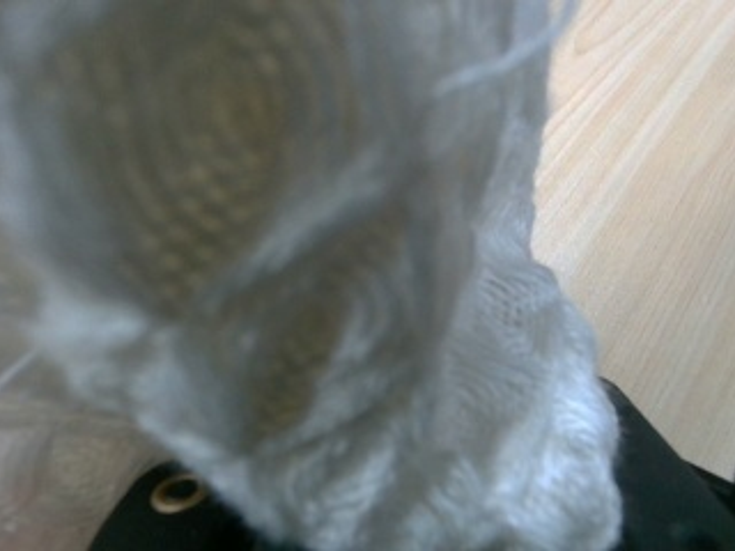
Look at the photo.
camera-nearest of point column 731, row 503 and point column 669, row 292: Point column 731, row 503.
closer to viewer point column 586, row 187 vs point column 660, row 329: Point column 660, row 329.
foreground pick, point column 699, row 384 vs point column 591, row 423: Point column 591, row 423.
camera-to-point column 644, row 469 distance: 6.1 cm.
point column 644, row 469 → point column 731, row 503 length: 1.2 cm.
